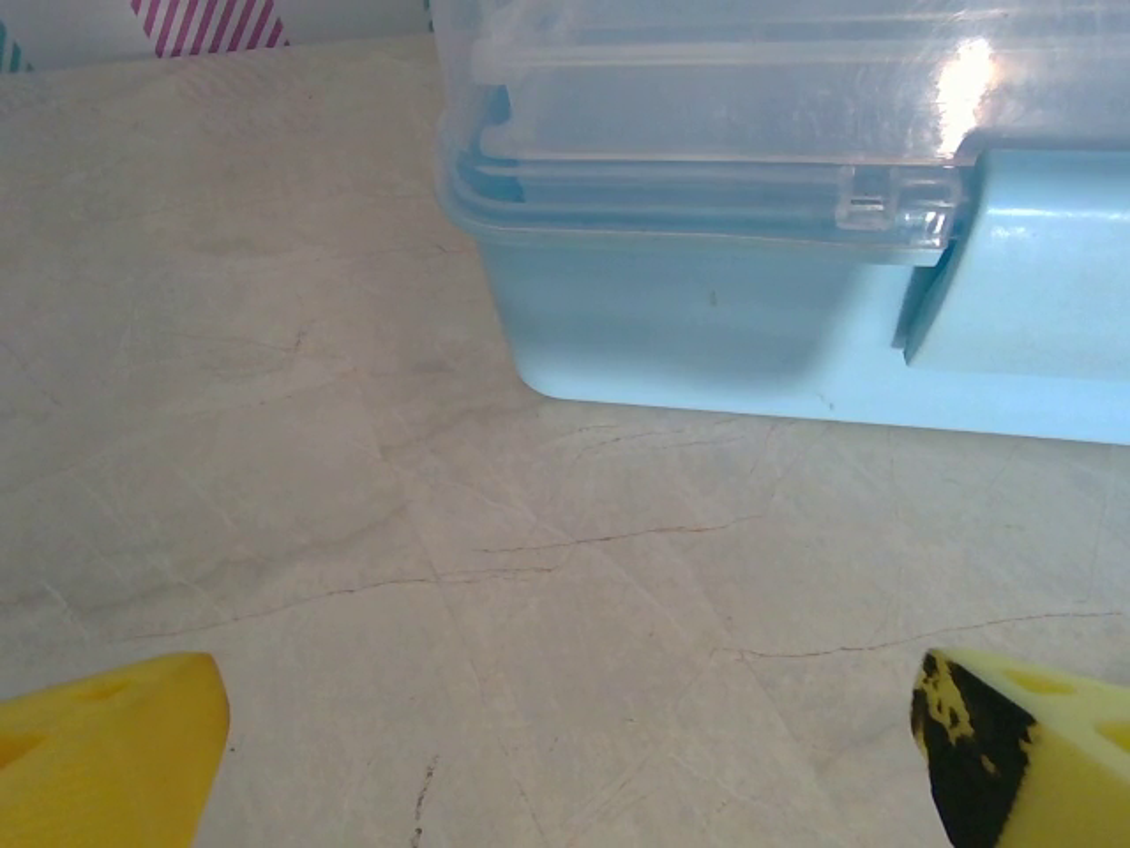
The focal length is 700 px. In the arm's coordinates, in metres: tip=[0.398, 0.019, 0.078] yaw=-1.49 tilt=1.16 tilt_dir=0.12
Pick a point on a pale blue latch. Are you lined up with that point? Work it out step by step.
Pale blue latch: pixel (1030, 299)
Where the gripper would land if it went straight down: (596, 797)
Gap right in the image ~ 0.091 m
Gap up in the image ~ 0.073 m
Image right, in the arm's axes = (cos(yaw), sin(yaw)) = (cos(-1.49), sin(-1.49)) = (0.081, -0.997)
Image up, in the arm's axes = (-sin(yaw), cos(yaw)) = (0.997, 0.081)
Move = gap right * image right + gap up * image up = 0.091 * (0.081, -0.997) + 0.073 * (0.997, 0.081) = (0.080, -0.085) m
Goal = tip + move = (0.398, 0.019) + (0.080, -0.085) = (0.478, -0.066) m
Distance to move = sqrt(0.080**2 + (-0.085)**2) = 0.117 m
Lined up (within 0.02 m)? 0.117 >= 0.02, so no
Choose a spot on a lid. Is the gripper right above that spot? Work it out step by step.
Lid: pixel (841, 172)
Where the gripper would land if it went straight down: (596, 797)
Gap right in the image ~ 0.056 m
Gap up in the image ~ 0.091 m
Image right, in the arm's axes = (cos(yaw), sin(yaw)) = (cos(-1.49), sin(-1.49)) = (0.081, -0.997)
Image up, in the arm's axes = (-sin(yaw), cos(yaw)) = (0.997, 0.081)
Move = gap right * image right + gap up * image up = 0.056 * (0.081, -0.997) + 0.091 * (0.997, 0.081) = (0.095, -0.048) m
Goal = tip + move = (0.398, 0.019) + (0.095, -0.048) = (0.493, -0.029) m
Distance to move = sqrt(0.095**2 + (-0.048)**2) = 0.106 m
Lined up (within 0.02 m)? 0.106 >= 0.02, so no
